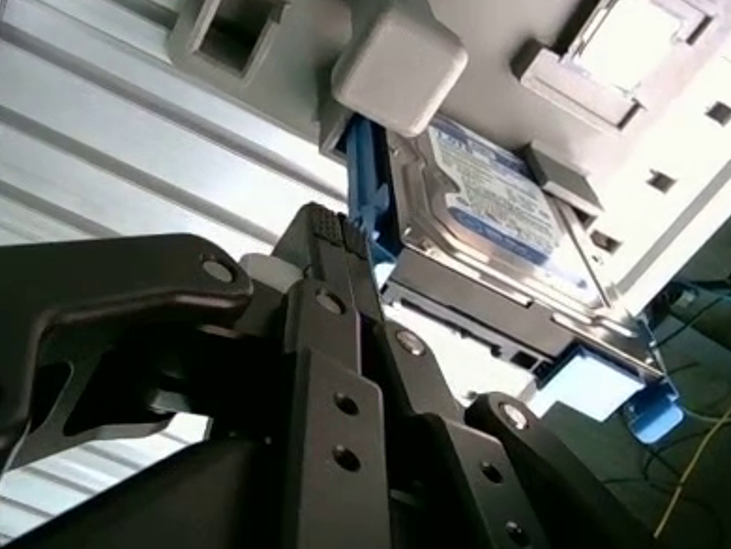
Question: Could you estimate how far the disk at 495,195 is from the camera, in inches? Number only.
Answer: 11.6

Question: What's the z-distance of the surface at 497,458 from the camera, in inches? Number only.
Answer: 4.0

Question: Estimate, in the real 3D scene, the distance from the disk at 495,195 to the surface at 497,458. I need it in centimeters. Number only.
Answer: 20.3

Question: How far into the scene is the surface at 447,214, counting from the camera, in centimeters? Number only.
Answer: 25.2

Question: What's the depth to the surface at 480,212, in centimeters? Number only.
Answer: 27.0

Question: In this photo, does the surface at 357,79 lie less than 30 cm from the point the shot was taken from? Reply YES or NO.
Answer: YES

